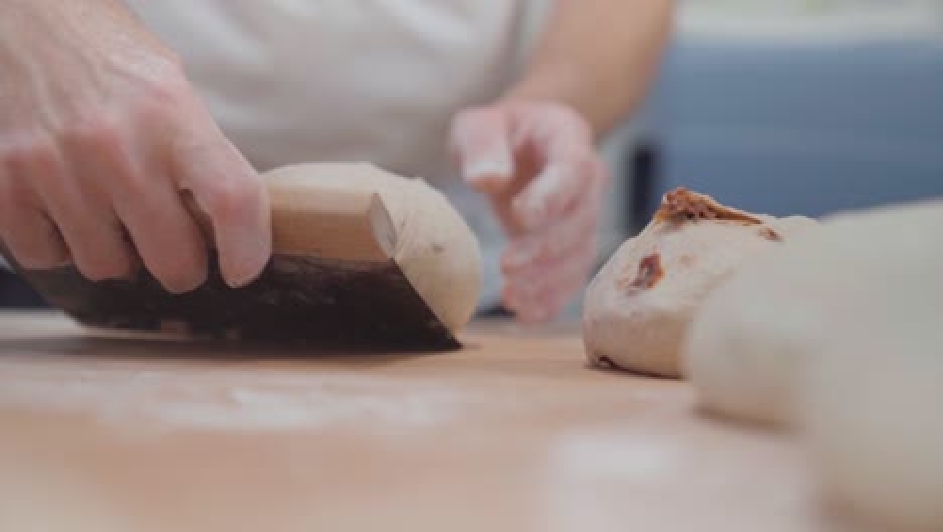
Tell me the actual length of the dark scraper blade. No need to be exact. Around 0.15 m long.
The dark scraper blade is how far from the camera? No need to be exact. Somewhere near 0.73 m.
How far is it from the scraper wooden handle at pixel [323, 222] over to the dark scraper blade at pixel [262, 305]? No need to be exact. I get 0.07 m.
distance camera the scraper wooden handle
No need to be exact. Depth: 0.68 m.
